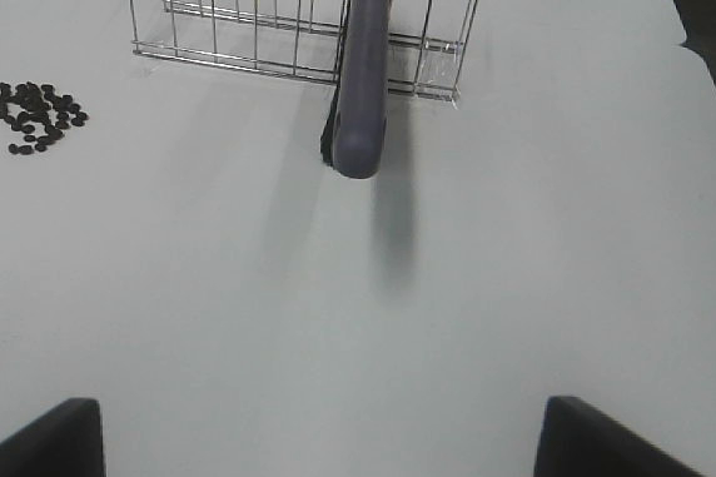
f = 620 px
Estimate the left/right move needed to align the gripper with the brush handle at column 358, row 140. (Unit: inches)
1.0 in to the right
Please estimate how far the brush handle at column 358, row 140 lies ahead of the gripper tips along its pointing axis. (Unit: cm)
22.7 cm
